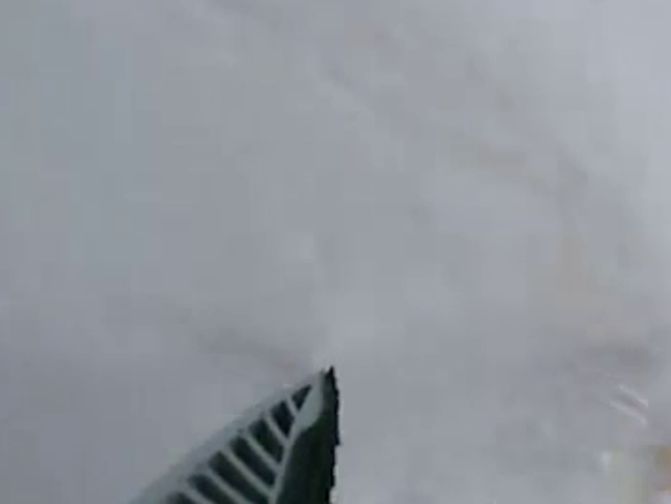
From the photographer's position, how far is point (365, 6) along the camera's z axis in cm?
11.1

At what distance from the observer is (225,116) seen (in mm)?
117

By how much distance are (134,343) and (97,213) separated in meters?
0.019

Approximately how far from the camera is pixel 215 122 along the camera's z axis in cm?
11.7

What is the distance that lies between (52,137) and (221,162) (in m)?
0.023

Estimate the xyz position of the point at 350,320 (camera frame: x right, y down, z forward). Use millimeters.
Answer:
(2, 10, 122)

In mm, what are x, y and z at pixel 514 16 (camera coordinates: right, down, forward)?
(23, -30, 108)

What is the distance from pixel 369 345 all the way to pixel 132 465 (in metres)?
0.040

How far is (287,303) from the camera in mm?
123

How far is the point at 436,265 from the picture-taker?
119mm

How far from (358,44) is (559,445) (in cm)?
6.4

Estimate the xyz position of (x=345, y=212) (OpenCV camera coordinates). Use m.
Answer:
(0.001, -0.005, 0.118)

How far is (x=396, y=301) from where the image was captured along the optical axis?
0.396 feet

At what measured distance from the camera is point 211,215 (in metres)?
0.120

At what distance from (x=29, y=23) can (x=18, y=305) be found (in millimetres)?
38

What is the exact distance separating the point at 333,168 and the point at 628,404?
5.4 centimetres

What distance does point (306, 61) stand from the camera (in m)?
0.114

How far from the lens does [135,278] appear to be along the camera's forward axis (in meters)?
0.124
